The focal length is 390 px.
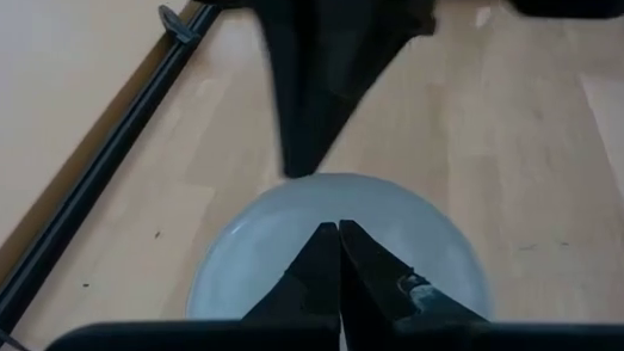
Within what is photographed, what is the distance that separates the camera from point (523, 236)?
0.263m

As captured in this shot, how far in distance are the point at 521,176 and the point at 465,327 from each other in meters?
0.288

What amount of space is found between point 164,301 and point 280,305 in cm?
24.1

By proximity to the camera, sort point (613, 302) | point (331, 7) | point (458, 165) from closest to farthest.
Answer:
point (331, 7)
point (613, 302)
point (458, 165)

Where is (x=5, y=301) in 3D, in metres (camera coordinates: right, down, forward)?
(-0.232, 0.095, 0.284)

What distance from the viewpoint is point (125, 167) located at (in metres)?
0.358

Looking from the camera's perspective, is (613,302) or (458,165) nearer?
(613,302)

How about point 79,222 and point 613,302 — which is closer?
point 613,302

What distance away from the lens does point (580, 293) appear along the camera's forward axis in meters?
0.237

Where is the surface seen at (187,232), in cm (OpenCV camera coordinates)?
(-9.8, 4.5, 30.2)

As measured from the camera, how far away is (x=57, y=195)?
13.62 inches

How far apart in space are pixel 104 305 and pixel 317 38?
0.254 meters

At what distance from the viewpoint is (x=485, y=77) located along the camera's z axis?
35.5 cm

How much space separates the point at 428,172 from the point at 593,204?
0.111m

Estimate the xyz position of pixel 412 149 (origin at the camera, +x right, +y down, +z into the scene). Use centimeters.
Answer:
(8.2, -2.1, 31.9)

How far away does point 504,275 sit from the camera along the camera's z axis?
0.250 metres

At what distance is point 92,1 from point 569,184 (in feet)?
1.987

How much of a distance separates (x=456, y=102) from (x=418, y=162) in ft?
0.250

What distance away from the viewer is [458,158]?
30.8 centimetres

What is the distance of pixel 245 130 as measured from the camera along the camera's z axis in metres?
0.359

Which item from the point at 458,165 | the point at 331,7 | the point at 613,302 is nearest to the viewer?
the point at 331,7

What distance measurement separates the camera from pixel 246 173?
32.8 centimetres
